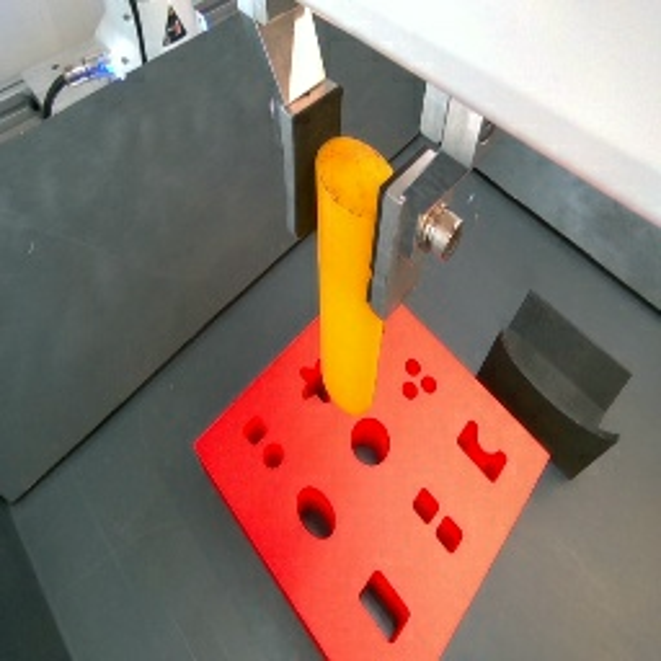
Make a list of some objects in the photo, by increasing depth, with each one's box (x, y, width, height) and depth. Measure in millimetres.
- red board with holes: [196, 307, 351, 354]; 330 mm
- black curved block: [478, 292, 152, 186]; 453 mm

